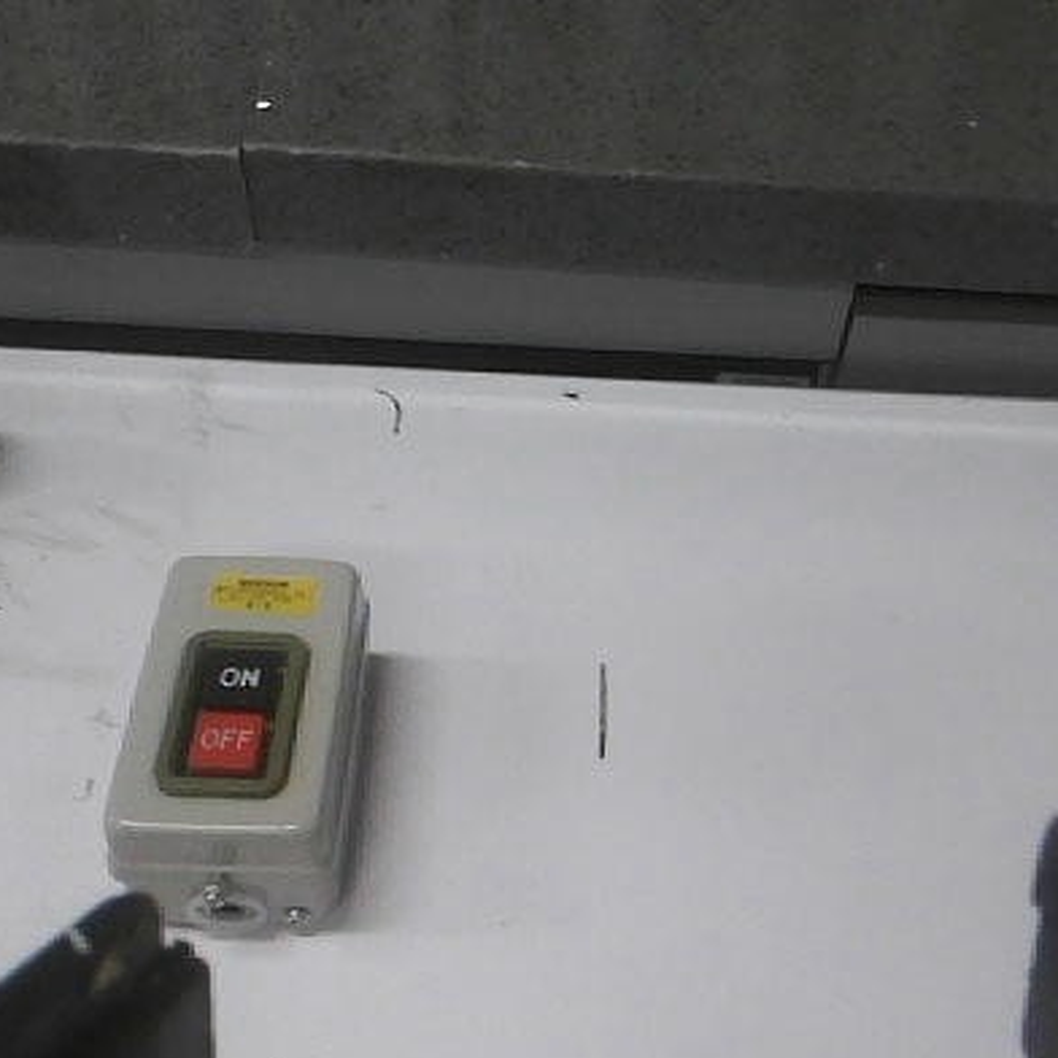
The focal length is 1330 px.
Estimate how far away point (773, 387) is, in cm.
53.5
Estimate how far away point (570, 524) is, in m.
0.478
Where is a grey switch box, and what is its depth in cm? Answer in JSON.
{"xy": [233, 784], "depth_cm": 33.6}
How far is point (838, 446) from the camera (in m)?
0.515
